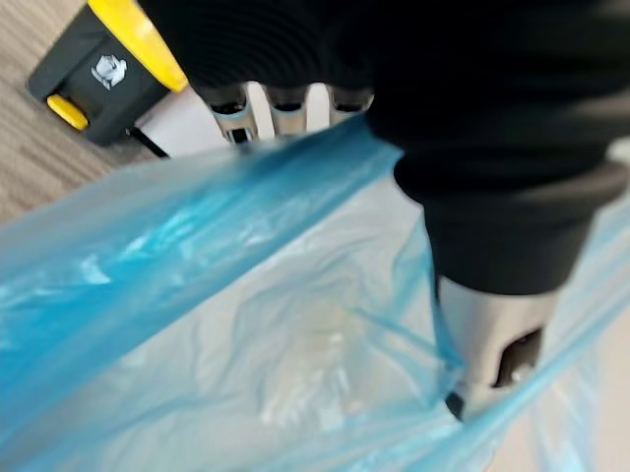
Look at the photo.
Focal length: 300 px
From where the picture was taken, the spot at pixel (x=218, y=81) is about 91 mm away.
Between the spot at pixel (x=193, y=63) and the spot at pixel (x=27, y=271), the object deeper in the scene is the spot at pixel (x=27, y=271).
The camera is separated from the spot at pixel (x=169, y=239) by 129 mm.
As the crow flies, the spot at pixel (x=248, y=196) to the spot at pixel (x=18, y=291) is 106 mm.
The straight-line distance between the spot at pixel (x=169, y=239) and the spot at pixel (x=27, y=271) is 62 mm.
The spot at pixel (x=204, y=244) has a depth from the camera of 149 mm.
